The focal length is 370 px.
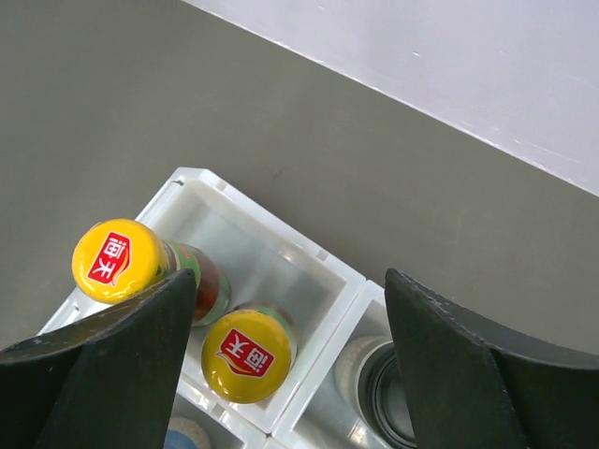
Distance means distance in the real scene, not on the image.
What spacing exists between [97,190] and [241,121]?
0.493 ft

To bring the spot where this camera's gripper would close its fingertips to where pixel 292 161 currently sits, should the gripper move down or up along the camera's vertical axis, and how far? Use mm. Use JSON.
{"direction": "up", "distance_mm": 85}

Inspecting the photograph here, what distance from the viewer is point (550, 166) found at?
37.2 centimetres

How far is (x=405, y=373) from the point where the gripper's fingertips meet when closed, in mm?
56

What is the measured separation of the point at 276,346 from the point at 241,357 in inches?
0.70

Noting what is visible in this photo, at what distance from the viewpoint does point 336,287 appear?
27.0 cm

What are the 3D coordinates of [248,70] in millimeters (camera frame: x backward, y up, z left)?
(-381, 164, 53)

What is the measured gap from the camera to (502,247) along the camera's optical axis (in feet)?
1.17

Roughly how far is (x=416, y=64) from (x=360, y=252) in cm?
18.1

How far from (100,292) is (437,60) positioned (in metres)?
0.32

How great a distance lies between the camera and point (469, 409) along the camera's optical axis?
79mm

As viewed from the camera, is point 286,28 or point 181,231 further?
point 286,28

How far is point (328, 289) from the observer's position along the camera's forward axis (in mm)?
287

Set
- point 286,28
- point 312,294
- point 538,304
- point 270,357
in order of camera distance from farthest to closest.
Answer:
point 286,28, point 538,304, point 312,294, point 270,357

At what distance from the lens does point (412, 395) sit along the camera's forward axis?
0.382 feet

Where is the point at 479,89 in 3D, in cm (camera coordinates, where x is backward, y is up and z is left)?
(-32.9, 12.5, -16.3)

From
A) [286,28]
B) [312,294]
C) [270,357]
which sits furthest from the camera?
[286,28]

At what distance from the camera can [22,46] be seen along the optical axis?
0.37m

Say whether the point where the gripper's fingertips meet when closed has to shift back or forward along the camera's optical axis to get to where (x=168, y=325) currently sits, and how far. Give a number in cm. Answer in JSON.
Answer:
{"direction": "back", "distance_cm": 3.3}

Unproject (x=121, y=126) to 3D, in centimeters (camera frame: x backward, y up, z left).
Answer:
(-35.6, 9.9, 17.4)

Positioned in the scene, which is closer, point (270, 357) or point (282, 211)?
point (270, 357)

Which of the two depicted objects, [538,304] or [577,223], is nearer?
[538,304]

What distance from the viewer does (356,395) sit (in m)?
0.23

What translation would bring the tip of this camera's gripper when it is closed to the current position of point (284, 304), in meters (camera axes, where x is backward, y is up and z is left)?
(-0.172, -0.047, 0.010)

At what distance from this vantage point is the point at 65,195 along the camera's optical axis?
13.18 inches

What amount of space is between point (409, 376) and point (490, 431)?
0.162 ft

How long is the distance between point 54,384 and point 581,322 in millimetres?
424
